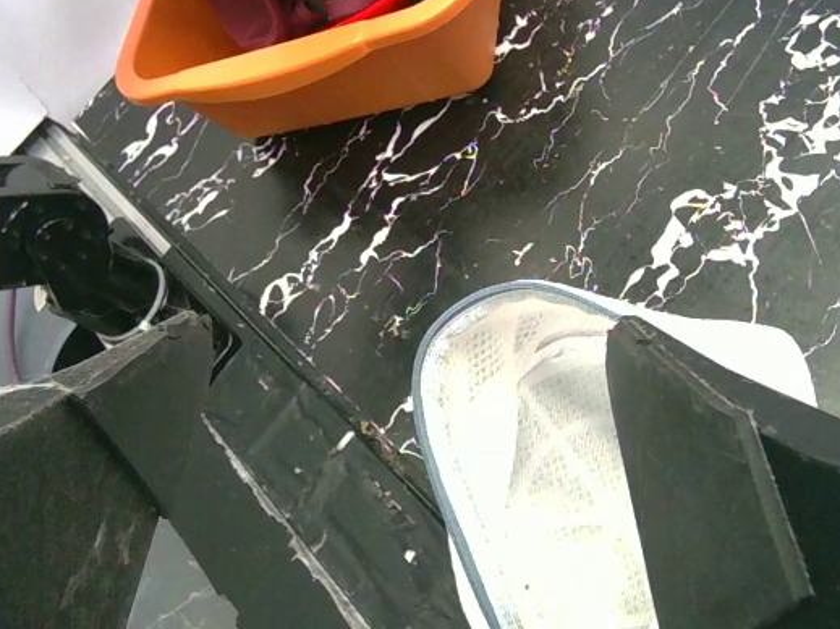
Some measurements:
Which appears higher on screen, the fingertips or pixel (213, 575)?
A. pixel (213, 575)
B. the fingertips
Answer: B.
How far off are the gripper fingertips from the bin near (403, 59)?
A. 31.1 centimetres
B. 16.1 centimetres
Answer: A.
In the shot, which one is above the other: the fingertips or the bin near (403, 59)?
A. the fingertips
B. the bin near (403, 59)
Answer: B.
